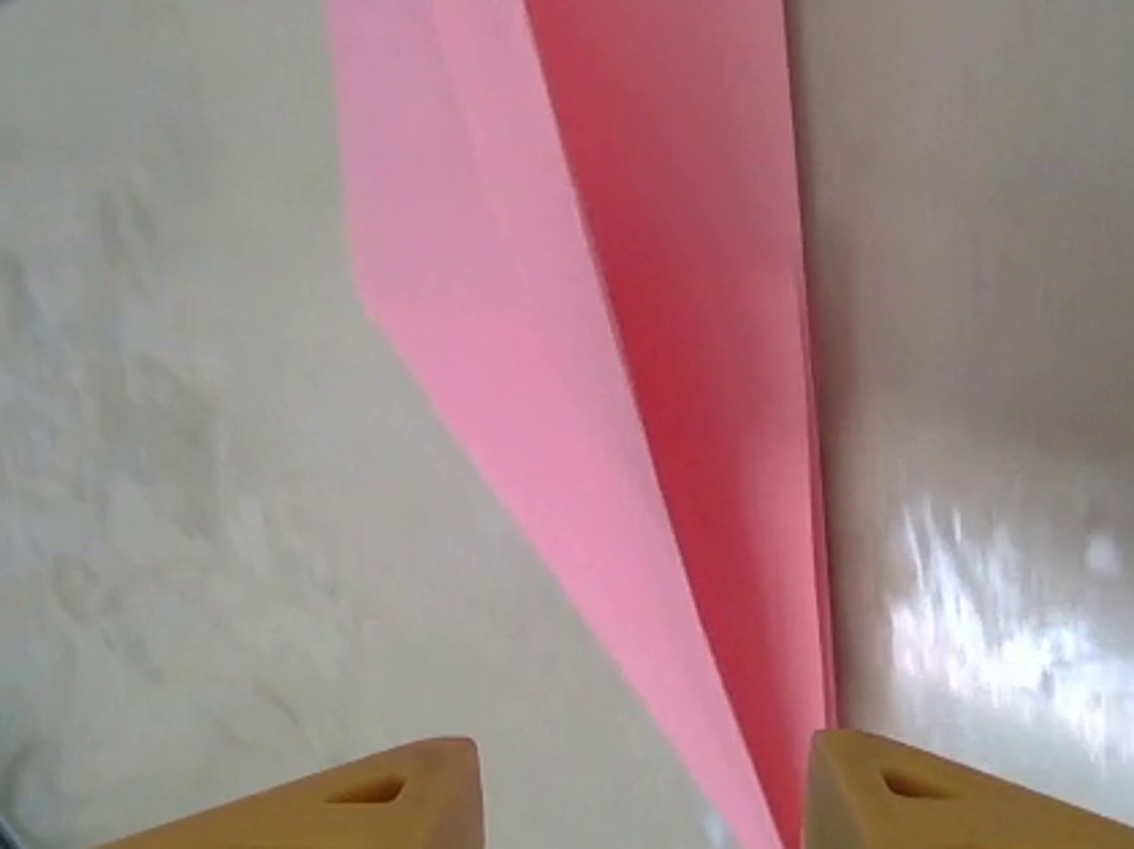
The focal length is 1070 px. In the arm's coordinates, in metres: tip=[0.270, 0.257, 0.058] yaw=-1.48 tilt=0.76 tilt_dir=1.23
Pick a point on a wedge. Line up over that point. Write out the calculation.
Wedge: at (619, 161)
Spot straight below the gripper: (913, 622)
Error right in the picture ≈ -0.046 m
Error up in the picture ≈ 0.056 m
Picture right, in the arm's axes = (cos(yaw), sin(yaw)) = (cos(-1.48), sin(-1.48)) = (0.091, -0.996)
Picture up, in the arm's axes = (-sin(yaw), cos(yaw)) = (0.996, 0.091)
Move = error right · picture right + error up · picture up = -0.046 · (0.091, -0.996) + 0.056 · (0.996, 0.091) = (0.052, 0.051) m
Target = tip + move = (0.270, 0.257) + (0.052, 0.051) = (0.322, 0.308) m
Length of the move = √(0.052² + 0.051²) = 0.073 m
Lined up before moving (within 0.02 m)? 0.073 ≥ 0.02, so no
